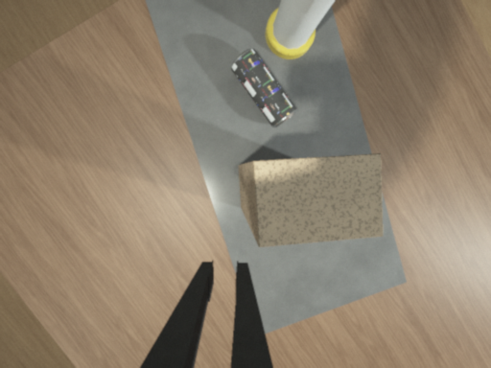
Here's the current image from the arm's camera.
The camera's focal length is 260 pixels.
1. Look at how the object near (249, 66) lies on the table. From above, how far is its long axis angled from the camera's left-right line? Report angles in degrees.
53 deg
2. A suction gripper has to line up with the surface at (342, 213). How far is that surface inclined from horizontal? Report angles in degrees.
0 deg
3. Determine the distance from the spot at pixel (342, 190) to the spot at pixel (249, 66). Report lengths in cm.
28.4 cm
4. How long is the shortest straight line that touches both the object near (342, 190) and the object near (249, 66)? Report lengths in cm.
6.3 cm
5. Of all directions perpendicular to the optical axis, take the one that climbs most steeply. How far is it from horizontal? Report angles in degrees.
6 deg
